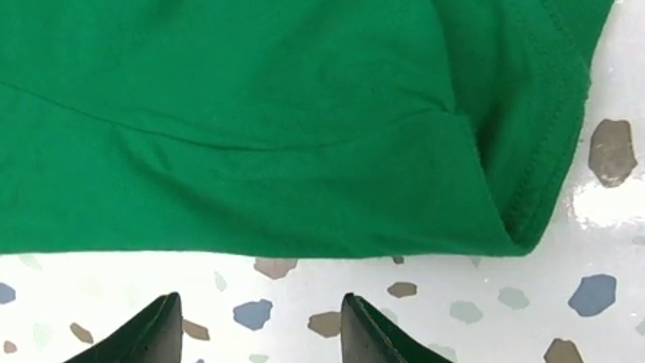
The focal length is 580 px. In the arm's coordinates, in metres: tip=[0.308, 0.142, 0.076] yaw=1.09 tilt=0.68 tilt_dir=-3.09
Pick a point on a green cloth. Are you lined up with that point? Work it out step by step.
Green cloth: pixel (245, 67)
Where the gripper would land if it went straight down: (324, 246)
Offset right in the picture ≈ -0.029 m
Offset up in the picture ≈ 0.059 m
Picture right, in the arm's axes = (cos(yaw), sin(yaw)) = (cos(1.09), sin(1.09)) = (0.462, 0.887)
Picture up, in the arm's axes = (-sin(yaw), cos(yaw)) = (-0.887, 0.462)
Move = offset right · picture right + offset up · picture up = -0.029 · (0.462, 0.887) + 0.059 · (-0.887, 0.462) = (-0.066, 0.002) m
Target = tip + move = (0.308, 0.142) + (-0.066, 0.002) = (0.242, 0.144) m
Length of the move = √((-0.066)² + 0.002²) = 0.066 m
Lined up (within 0.02 m)? 0.066 ≥ 0.02, so no
